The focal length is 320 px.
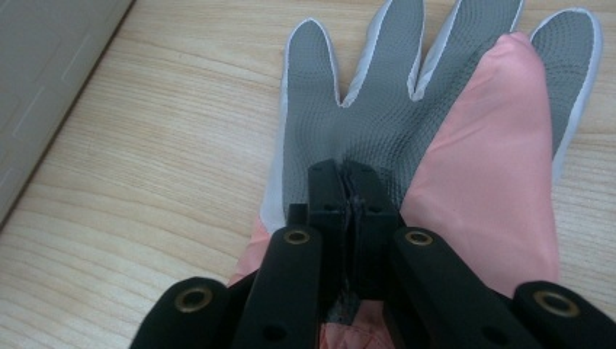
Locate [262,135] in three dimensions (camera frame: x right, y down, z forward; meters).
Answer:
(-0.022, -0.019, 0.156)

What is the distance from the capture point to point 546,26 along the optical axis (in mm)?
104

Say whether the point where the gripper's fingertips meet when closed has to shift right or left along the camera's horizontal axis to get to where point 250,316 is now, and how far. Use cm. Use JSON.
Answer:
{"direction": "left", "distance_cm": 1.8}

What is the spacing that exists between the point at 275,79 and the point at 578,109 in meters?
0.126

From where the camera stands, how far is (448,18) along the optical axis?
0.127 m

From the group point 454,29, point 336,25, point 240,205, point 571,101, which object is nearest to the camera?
point 571,101

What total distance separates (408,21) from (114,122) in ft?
0.529

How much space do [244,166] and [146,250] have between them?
2.33 inches

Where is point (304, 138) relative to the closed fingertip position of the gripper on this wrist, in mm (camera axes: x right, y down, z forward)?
(-10, -20, 6)

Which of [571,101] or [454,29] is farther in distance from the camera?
[454,29]

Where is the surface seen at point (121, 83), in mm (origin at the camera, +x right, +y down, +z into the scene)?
(-109, -53, 185)

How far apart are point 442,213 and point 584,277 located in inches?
2.63

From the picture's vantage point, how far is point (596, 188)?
121mm

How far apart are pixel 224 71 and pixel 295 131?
0.260 feet

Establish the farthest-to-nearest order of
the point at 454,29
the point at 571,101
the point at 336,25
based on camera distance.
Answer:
1. the point at 336,25
2. the point at 454,29
3. the point at 571,101

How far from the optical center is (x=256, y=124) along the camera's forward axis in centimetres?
15.9

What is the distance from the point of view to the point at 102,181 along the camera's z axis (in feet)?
0.531

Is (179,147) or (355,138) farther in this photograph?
(179,147)

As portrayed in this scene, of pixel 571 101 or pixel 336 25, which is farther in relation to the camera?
pixel 336 25

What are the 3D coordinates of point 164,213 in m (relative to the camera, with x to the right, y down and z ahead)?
(-0.068, 0.018, 0.149)

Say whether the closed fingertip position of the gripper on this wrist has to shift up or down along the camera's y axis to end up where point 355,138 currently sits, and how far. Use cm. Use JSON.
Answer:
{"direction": "up", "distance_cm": 1.9}

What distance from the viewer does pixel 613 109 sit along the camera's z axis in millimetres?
131

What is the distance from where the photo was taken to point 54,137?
0.178m

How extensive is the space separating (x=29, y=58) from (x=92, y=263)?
4.16 inches

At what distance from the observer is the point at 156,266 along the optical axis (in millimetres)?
140

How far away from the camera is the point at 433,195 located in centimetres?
9.5

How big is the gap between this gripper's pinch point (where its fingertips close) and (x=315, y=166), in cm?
1.6
